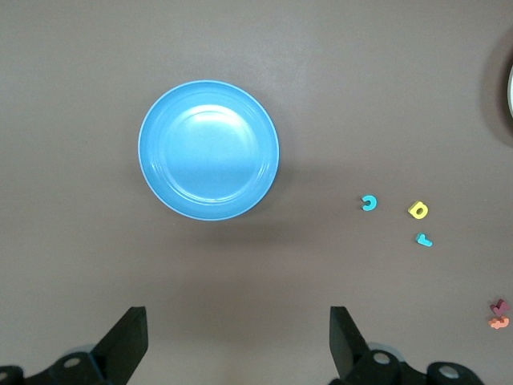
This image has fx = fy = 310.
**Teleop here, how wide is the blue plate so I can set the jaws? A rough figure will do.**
20 cm

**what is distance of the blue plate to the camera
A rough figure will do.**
46 cm

